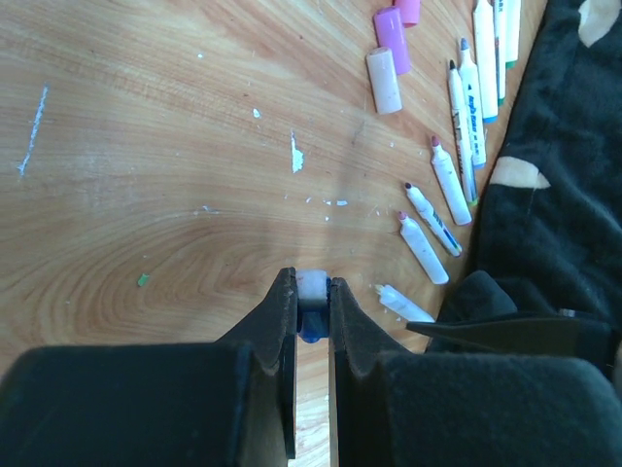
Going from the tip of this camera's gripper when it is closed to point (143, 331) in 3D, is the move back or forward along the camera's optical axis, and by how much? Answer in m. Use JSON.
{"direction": "back", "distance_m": 0.026}

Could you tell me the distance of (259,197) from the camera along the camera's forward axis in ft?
0.493

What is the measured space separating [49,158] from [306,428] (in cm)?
18.5

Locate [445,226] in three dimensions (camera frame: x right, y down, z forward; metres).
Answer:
(0.106, -0.009, 0.313)

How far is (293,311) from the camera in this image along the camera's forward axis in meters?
0.105

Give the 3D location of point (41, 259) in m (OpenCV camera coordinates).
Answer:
(-0.071, 0.006, 0.097)

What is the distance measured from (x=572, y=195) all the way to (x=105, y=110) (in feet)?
1.221

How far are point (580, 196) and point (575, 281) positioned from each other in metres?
0.080

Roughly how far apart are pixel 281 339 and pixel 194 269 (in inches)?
2.42

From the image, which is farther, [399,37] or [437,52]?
[437,52]

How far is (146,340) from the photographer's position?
125 millimetres

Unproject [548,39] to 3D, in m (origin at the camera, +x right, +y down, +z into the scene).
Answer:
(0.245, -0.209, 0.397)

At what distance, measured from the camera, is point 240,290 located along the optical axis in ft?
0.502

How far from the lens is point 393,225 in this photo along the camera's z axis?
0.795ft

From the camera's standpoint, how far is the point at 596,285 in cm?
30.9

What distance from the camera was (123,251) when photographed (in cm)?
11.3

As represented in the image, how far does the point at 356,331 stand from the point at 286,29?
0.379 feet

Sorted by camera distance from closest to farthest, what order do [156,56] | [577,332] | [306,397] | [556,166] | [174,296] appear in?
[156,56] → [174,296] → [577,332] → [306,397] → [556,166]

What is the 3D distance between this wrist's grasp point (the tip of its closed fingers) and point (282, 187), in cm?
4.3

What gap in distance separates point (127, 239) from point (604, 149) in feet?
1.316

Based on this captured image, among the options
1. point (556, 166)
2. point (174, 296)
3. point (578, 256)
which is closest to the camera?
point (174, 296)

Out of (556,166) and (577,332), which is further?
(556,166)

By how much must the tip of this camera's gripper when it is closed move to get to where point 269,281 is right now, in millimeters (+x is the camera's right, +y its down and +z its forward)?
(-20, 1, 15)

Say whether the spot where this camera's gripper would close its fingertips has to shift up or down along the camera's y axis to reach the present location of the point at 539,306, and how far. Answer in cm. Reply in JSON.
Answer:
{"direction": "down", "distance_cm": 4.0}

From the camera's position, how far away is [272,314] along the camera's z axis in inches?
3.96

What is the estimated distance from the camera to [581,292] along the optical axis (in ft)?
1.002

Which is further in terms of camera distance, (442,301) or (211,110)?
(442,301)
